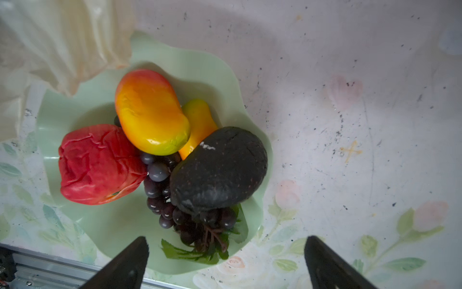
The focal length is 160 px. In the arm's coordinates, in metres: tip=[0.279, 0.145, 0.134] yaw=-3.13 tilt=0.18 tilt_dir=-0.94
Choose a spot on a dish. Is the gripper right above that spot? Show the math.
Dish: pixel (220, 72)
Going straight down, the gripper lands at: (234, 162)
Gap right in the picture ≈ -0.011 m
Gap up in the picture ≈ 0.094 m
Picture right, in the arm's axes = (cos(yaw), sin(yaw)) = (cos(-3.13), sin(-3.13)) = (-1.000, -0.012)
Picture up, in the arm's axes = (-sin(yaw), cos(yaw)) = (0.012, -1.000)
Move = gap right · picture right + gap up · picture up = -0.011 · (-1.000, -0.012) + 0.094 · (0.012, -1.000) = (0.012, -0.094) m
New position = tip + move = (0.279, 0.145) + (0.012, -0.094) = (0.291, 0.051) m
Length of the move = √(0.012² + (-0.094)²) = 0.095 m
Lined up (within 0.02 m)? 0.095 ≥ 0.02, so no
